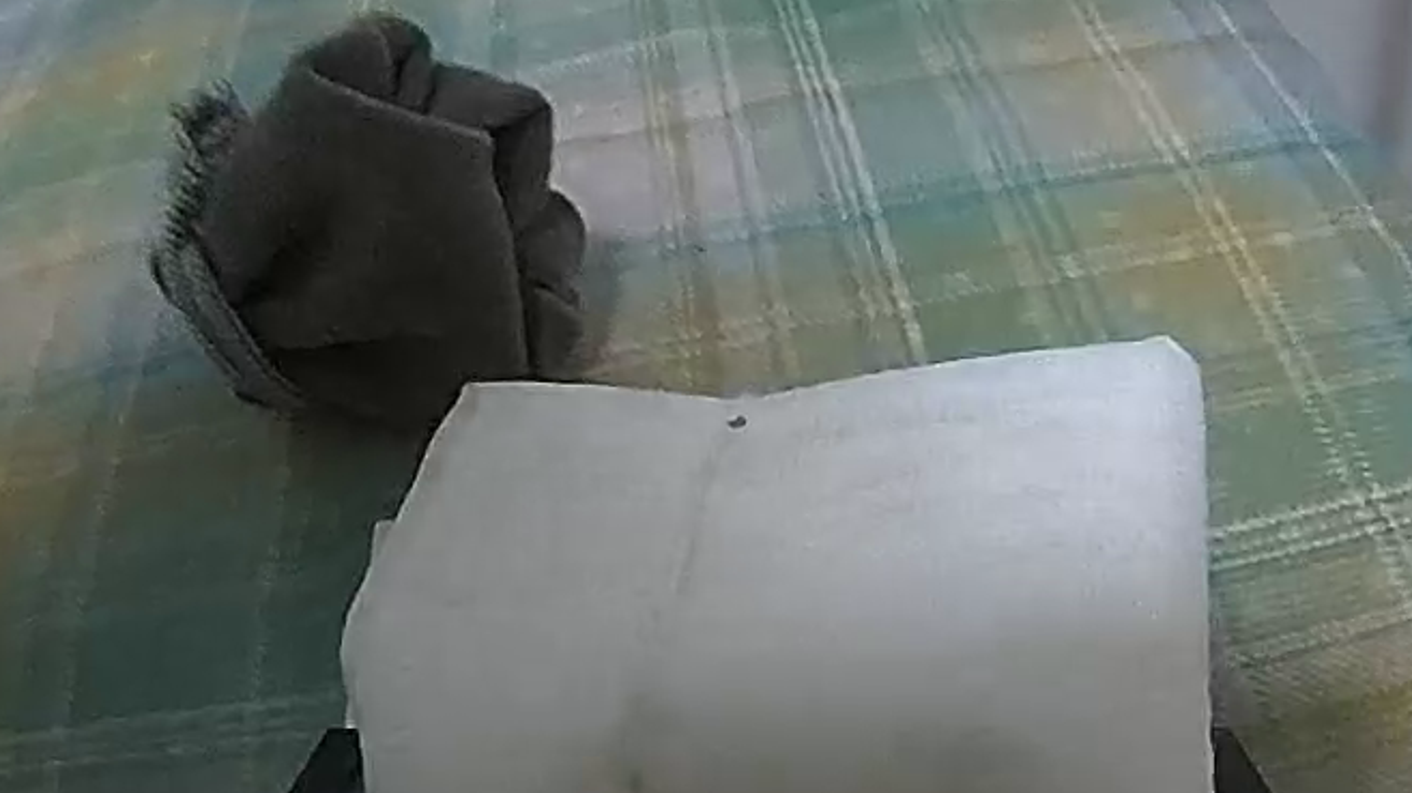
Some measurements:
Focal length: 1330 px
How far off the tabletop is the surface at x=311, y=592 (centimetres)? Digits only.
0.0
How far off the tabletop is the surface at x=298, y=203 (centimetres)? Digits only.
4.0
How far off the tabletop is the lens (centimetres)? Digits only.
13.0
